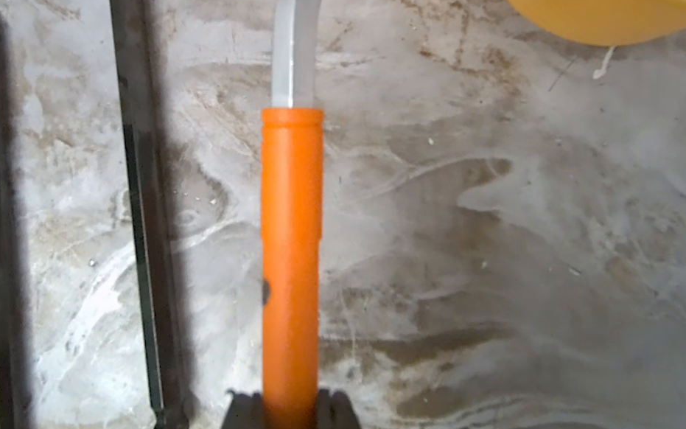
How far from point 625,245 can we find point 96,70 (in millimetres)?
183

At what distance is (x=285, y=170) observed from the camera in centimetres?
8.4

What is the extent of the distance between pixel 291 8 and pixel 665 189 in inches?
5.66

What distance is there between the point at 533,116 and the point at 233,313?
0.12 metres

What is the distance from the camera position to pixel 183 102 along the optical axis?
0.534ft

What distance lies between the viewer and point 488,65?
6.58 inches

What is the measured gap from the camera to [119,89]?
0.501 ft

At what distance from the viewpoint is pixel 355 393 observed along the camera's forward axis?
16.8 centimetres

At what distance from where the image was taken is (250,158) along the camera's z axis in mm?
164

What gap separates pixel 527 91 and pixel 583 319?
70mm

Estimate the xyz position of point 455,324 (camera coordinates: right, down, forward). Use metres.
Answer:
(0.034, 0.031, 0.169)

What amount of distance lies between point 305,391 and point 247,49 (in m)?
0.11

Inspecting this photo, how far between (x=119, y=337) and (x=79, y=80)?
8.2 cm

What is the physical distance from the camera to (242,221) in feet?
0.54

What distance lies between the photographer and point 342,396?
0.322ft

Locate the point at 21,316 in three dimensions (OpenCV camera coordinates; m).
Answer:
(-0.108, 0.031, 0.162)

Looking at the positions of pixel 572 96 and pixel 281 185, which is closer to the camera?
pixel 281 185

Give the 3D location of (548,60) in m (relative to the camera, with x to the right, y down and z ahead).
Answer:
(0.068, -0.049, 0.168)

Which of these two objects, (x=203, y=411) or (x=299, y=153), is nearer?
(x=299, y=153)

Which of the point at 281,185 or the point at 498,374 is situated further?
the point at 498,374

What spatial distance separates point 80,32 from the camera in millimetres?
160
